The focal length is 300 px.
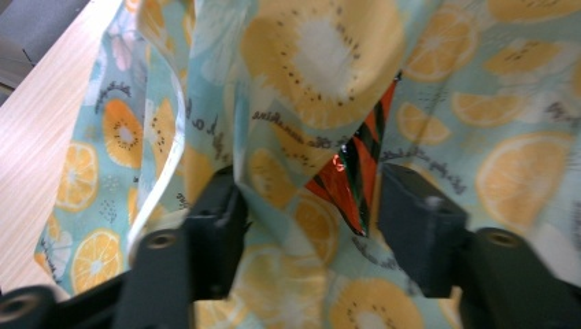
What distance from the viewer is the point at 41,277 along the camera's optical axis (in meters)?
0.225

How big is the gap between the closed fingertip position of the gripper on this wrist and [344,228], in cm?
4.7

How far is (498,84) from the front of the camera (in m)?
0.160

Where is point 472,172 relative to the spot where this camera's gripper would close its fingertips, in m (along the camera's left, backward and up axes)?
(-0.086, -0.042, 0.004)

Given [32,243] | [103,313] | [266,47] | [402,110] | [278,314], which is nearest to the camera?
[103,313]

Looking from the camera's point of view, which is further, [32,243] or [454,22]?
[32,243]

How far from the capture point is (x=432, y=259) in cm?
7.2

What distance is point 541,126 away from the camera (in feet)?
0.493

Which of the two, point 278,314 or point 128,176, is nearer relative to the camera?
point 278,314

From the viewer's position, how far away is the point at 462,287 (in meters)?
0.069

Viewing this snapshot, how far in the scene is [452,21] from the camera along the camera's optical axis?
16.2cm

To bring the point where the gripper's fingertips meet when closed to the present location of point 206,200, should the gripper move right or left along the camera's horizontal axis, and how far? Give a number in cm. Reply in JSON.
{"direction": "left", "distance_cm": 3.2}

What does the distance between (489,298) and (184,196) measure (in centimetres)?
8.3

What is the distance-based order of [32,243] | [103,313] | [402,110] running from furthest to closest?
[32,243]
[402,110]
[103,313]

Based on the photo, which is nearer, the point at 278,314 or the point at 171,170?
the point at 171,170

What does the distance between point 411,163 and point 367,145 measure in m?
0.035

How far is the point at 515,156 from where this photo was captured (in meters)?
0.150

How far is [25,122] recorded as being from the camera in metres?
0.296

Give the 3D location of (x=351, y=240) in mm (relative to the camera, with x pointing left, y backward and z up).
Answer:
(-30, -149, -38)

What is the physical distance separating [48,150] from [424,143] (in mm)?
317

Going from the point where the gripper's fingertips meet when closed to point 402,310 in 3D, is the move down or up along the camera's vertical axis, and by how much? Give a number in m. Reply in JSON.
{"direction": "down", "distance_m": 0.062}

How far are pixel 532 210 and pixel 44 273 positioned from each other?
32.3 cm

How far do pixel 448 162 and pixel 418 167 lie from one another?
0.052ft

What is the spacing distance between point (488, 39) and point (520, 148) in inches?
2.45

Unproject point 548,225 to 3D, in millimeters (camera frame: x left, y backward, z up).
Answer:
(-119, -136, -28)

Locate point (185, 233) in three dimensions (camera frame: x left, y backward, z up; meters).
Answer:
(0.024, -0.069, -0.016)

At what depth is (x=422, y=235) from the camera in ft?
0.242
